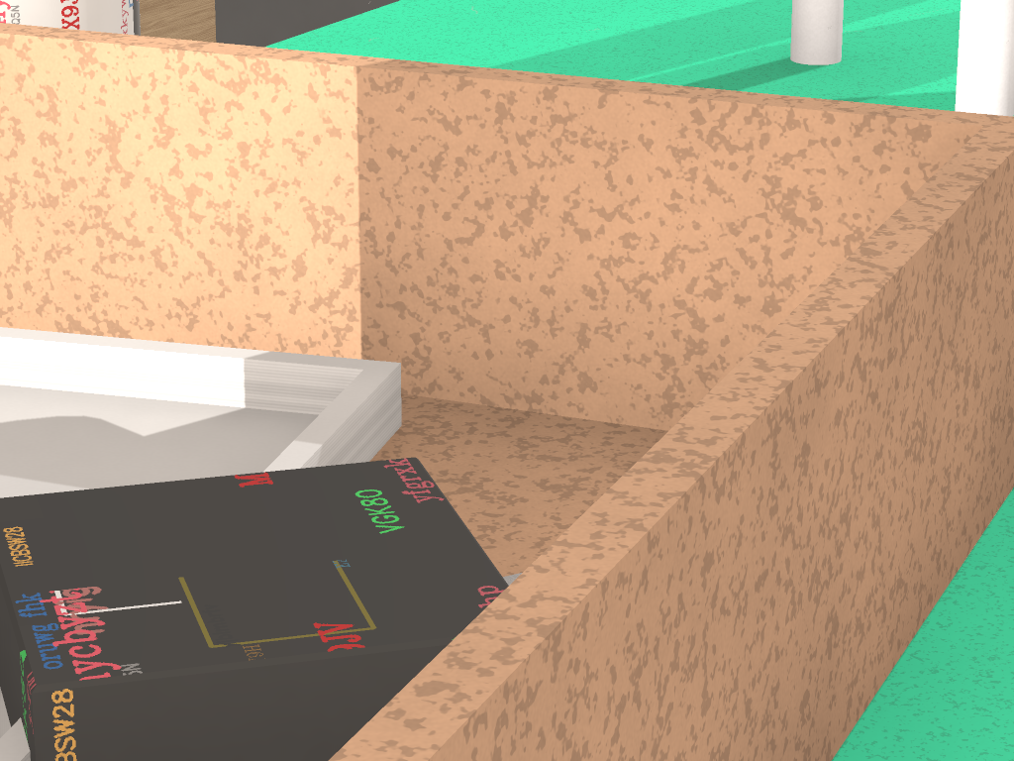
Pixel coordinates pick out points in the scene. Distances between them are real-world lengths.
The distance from the spot at pixel x=352, y=617 to the spot at pixel x=364, y=145 is 0.19 m.
The distance between the lens and the spot at pixel x=460, y=486 is 0.57 m.
The estimated depth of the spot at pixel x=598, y=109 from the camera is 0.59 m.
Along the camera's viewing axis, the spot at pixel x=352, y=617 is 0.44 m out.
The vector from the spot at pixel x=152, y=146 to the spot at pixel x=460, y=486 has a length of 0.12 m.
Taking depth into account, the spot at pixel x=598, y=109 and the spot at pixel x=694, y=337 are 0.05 m apart.
The scene depth at the spot at pixel x=152, y=146 is 0.63 m.
